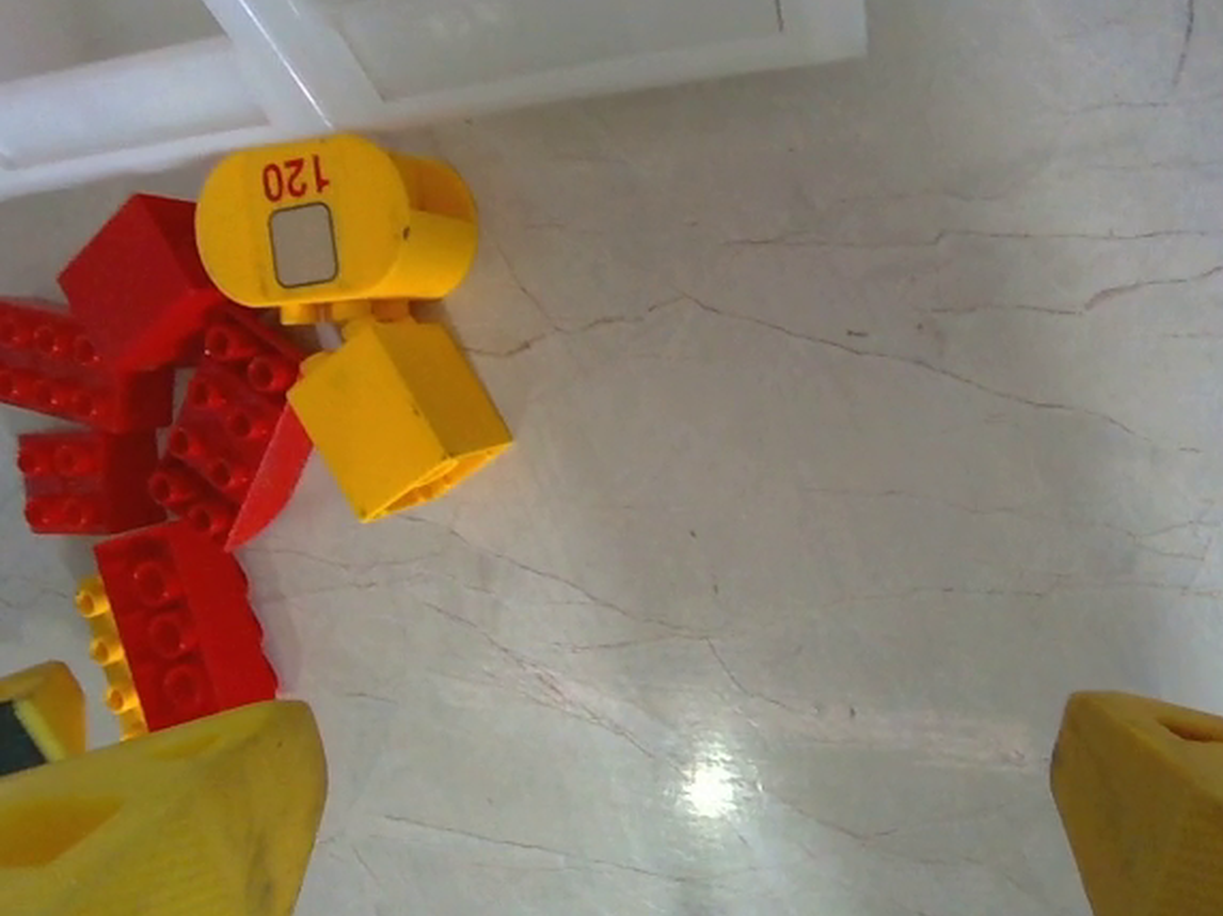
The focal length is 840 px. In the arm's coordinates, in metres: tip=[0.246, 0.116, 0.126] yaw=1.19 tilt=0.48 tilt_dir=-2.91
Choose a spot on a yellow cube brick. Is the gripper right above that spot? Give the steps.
Yellow cube brick: at (395, 408)
Where the gripper would land: (821, 538)
Gap right in the picture ≈ -0.096 m
Gap up in the picture ≈ 0.033 m
Picture right, in the arm's axes = (cos(yaw), sin(yaw)) = (cos(1.19), sin(1.19)) = (0.372, 0.928)
Picture up, in the arm's axes = (-sin(yaw), cos(yaw)) = (-0.928, 0.372)
Move = gap right × picture right + gap up × picture up = -0.096 × (0.372, 0.928) + 0.033 × (-0.928, 0.372) = (-0.066, -0.077) m
Target = tip + move = (0.246, 0.116) + (-0.066, -0.077) = (0.180, 0.039) m
Distance to move = √((-0.066)² + (-0.077)²) = 0.101 m
Lined up (within 0.02 m)? 0.101 ≥ 0.02, so no
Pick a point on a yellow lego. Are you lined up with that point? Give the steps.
Yellow lego: at (334, 227)
Where the gripper would land: (821, 538)
Gap right in the picture ≈ -0.110 m
Gap up in the picture ≈ 0.076 m
Picture right, in the arm's axes = (cos(yaw), sin(yaw)) = (cos(1.19), sin(1.19)) = (0.372, 0.928)
Picture up, in the arm's axes = (-sin(yaw), cos(yaw)) = (-0.928, 0.372)
Move = gap right × picture right + gap up × picture up = -0.110 × (0.372, 0.928) + 0.076 × (-0.928, 0.372) = (-0.111, -0.074) m
Target = tip + move = (0.246, 0.116) + (-0.111, -0.074) = (0.135, 0.042) m
Distance to move = √((-0.111)² + (-0.074)²) = 0.133 m
Lined up (within 0.02 m)? 0.133 ≥ 0.02, so no
